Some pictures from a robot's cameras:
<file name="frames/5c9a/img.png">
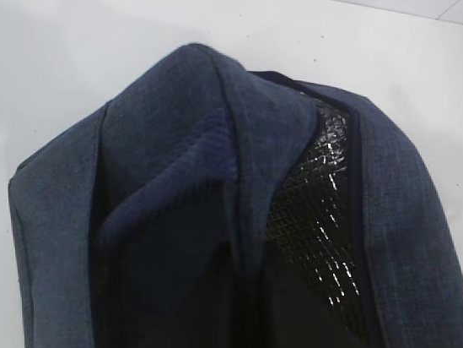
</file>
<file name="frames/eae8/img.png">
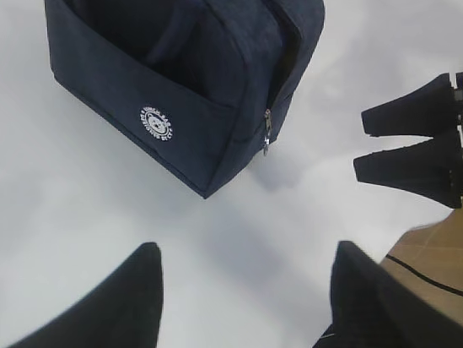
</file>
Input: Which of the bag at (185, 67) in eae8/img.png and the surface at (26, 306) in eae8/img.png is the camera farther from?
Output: The surface at (26, 306) in eae8/img.png.
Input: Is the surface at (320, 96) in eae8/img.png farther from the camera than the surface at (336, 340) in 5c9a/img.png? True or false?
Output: True.
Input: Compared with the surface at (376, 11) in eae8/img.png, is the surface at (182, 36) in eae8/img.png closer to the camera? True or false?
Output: True.
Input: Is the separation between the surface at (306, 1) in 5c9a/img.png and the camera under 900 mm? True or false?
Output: True.
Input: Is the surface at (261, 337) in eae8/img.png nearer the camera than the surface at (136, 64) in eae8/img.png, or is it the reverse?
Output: The surface at (136, 64) in eae8/img.png.
